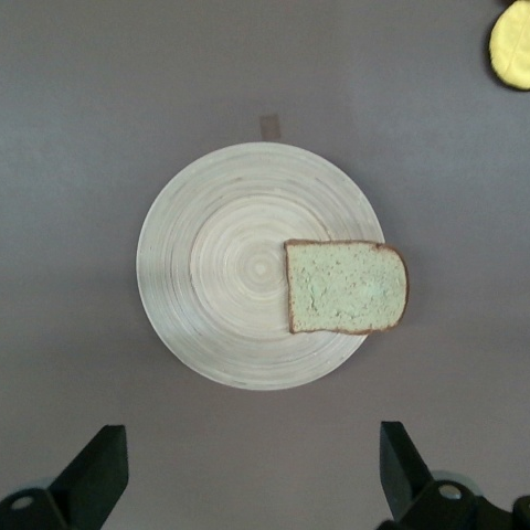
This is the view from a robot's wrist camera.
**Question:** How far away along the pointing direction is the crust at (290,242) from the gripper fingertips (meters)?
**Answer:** 0.365 meters along the approach axis.

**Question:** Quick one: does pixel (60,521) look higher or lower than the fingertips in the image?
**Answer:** In the image, pixel (60,521) appears lower than the fingertips.

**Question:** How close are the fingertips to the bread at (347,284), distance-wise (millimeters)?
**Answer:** That's about 346 millimeters.

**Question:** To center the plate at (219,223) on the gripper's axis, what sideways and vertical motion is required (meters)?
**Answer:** It's 0.069 meters to the left and 0.087 meters up.

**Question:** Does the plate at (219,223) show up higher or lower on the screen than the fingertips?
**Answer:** The plate at (219,223) is higher in the photo.

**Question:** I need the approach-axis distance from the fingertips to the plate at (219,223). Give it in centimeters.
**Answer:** Close to 37.4 centimeters.

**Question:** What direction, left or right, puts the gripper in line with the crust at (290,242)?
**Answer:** Should be right.

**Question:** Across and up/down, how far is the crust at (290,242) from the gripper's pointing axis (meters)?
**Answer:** To center the crust at (290,242) on the tool axis, the gripper moves 0.020 meters to the right and 0.064 meters up.

